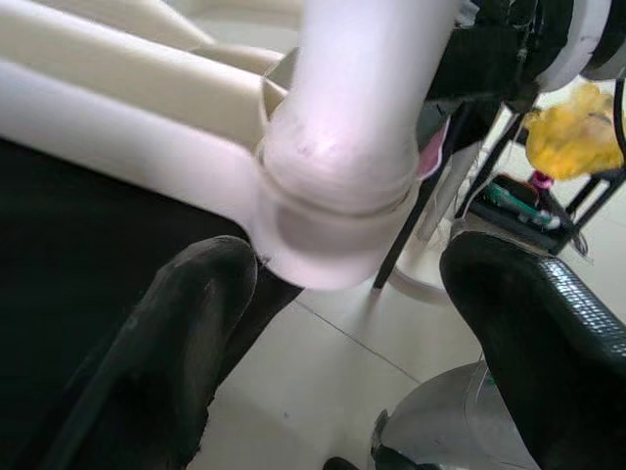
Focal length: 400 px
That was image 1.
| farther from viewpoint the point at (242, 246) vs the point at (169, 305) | the point at (242, 246) |
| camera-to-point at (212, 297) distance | 77 mm |
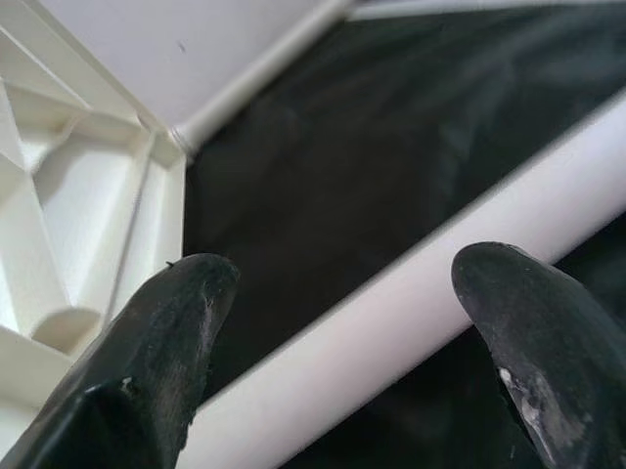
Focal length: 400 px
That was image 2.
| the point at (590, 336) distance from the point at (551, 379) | 11 mm |
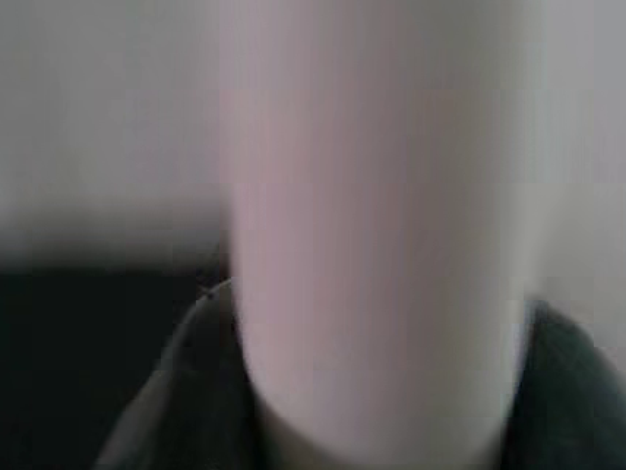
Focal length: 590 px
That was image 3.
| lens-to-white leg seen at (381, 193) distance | 55 mm |
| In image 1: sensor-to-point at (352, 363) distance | 856 mm |
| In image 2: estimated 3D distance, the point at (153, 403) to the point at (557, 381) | 65 mm |
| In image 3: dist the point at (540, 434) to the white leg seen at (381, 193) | 30 mm |
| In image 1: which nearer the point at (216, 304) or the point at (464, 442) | the point at (216, 304) |
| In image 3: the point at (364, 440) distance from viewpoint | 62 mm |
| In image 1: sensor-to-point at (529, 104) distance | 187 mm |
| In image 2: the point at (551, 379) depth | 66 mm |
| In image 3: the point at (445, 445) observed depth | 63 mm |
